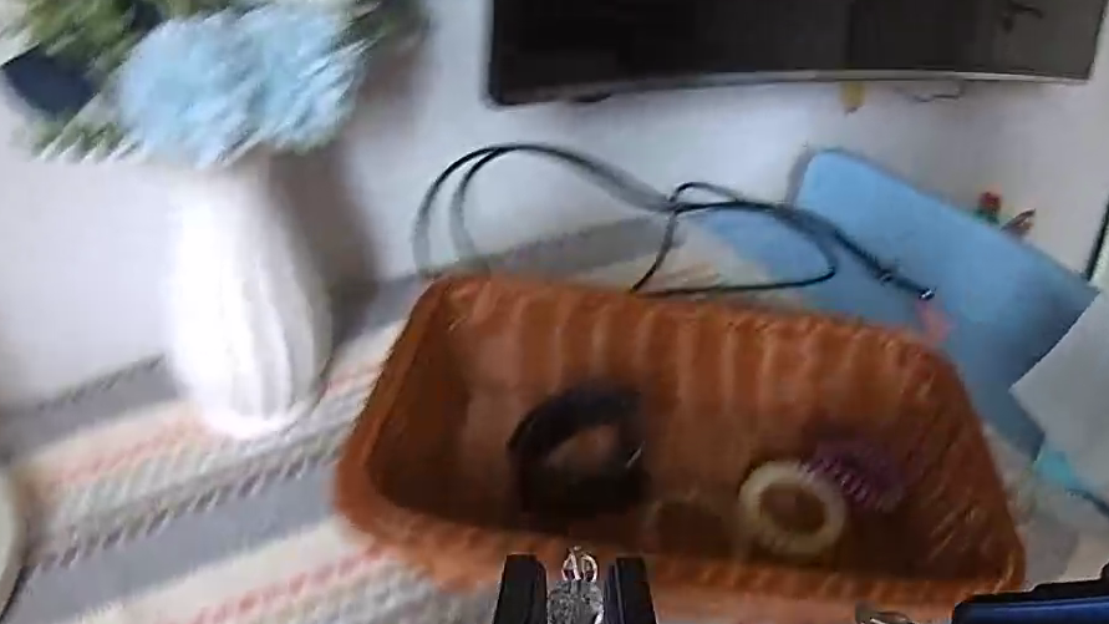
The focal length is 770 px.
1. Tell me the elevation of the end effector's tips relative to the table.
17.6 cm
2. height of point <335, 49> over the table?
20.0 cm
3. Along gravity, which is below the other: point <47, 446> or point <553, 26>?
point <47, 446>
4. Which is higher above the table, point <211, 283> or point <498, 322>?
point <211, 283>
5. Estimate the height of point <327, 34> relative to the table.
20.7 cm
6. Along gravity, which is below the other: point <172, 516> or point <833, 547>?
point <172, 516>
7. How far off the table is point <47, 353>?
2.7 cm
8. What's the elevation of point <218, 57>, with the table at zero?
20.7 cm
